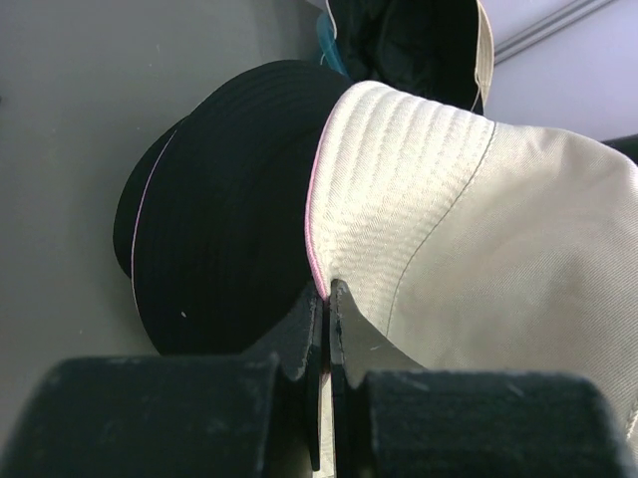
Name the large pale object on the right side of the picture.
It is a cream fabric hat with a stitched brim.
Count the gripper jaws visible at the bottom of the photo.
There are two gripper jaws.
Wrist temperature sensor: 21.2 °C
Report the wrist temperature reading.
21.2 °C
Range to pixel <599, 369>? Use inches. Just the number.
6.0
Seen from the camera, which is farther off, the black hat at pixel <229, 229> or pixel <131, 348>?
pixel <131, 348>
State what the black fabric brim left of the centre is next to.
The black brim is next to the cream hat, on its left.
